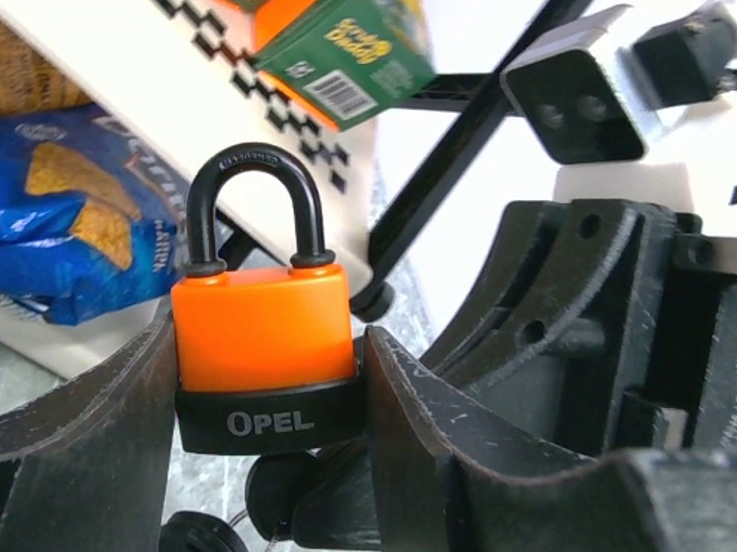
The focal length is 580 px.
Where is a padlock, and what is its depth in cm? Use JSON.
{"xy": [272, 386], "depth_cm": 13.4}
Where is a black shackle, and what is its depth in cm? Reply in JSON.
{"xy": [239, 159], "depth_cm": 13.4}
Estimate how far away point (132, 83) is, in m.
0.23
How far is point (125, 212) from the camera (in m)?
0.35
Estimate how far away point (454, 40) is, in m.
0.89
